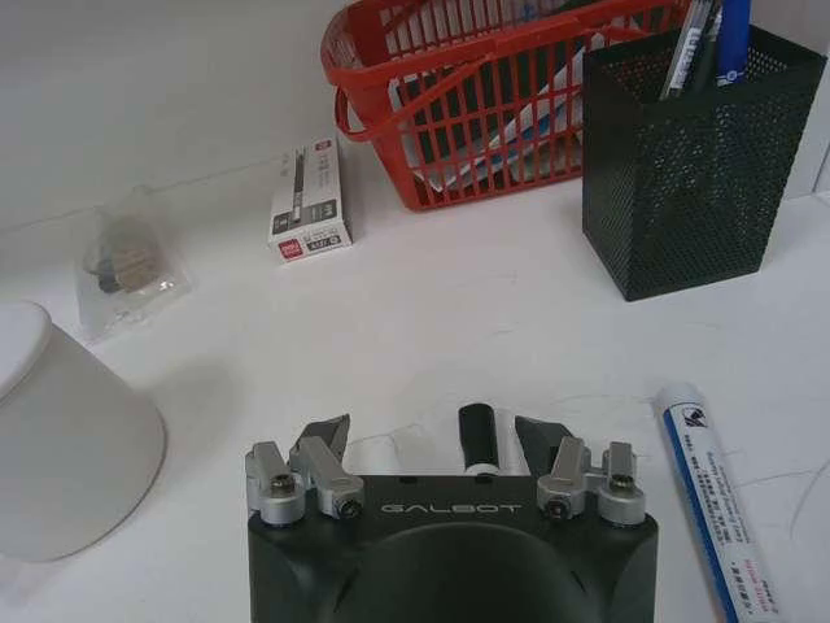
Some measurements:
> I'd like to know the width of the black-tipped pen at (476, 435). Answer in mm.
16 mm
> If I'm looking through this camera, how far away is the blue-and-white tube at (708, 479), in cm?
18.6 cm
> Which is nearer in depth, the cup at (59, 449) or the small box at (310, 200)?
The cup
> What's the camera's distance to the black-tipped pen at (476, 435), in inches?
8.7 in
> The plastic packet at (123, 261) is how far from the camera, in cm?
40.7 cm
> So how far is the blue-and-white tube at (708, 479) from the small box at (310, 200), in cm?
31.3 cm
